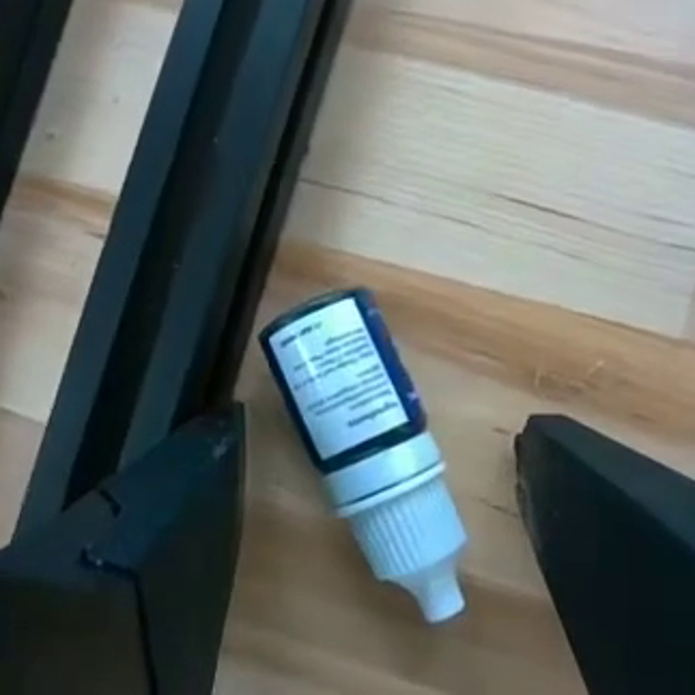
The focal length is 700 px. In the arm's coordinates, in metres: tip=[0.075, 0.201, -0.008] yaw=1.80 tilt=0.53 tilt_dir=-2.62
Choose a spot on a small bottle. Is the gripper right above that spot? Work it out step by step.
Small bottle: pixel (356, 407)
Where the gripper would land: (391, 436)
Offset right in the picture ≈ -0.004 m
Offset up in the picture ≈ 0.005 m
Picture right, in the arm's axes = (cos(yaw), sin(yaw)) = (cos(1.80), sin(1.80)) = (-0.227, 0.974)
Picture up, in the arm's axes = (-sin(yaw), cos(yaw)) = (-0.974, -0.227)
Move = offset right × picture right + offset up × picture up = -0.004 × (-0.227, 0.974) + 0.005 × (-0.974, -0.227) = (-0.004, -0.005) m
Target = tip + move = (0.075, 0.201) + (-0.004, -0.005) = (0.071, 0.196) m
Length of the move = √((-0.004)² + (-0.005)²) = 0.006 m
Lined up (within 0.02 m)? 0.006 < 0.02, so yes
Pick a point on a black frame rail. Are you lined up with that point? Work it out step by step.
Black frame rail: pixel (196, 203)
Where the gripper would land: (391, 436)
Offset right in the picture ≈ -0.029 m
Offset up in the picture ≈ 0.037 m
Picture right, in the arm's axes = (cos(yaw), sin(yaw)) = (cos(1.80), sin(1.80)) = (-0.227, 0.974)
Picture up, in the arm's axes = (-sin(yaw), cos(yaw)) = (-0.974, -0.227)
Move = offset right × picture right + offset up × picture up = -0.029 × (-0.227, 0.974) + 0.037 × (-0.974, -0.227) = (-0.029, -0.037) m
Target = tip + move = (0.075, 0.201) + (-0.029, -0.037) = (0.046, 0.164) m
Length of the move = √((-0.029)² + (-0.037)²) = 0.047 m
Lined up (within 0.02 m)? 0.047 ≥ 0.02, so no
